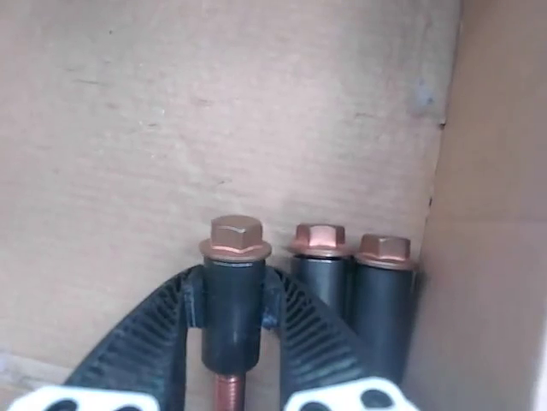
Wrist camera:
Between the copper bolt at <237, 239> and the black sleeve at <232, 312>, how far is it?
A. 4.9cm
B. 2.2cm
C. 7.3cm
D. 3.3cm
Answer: B.
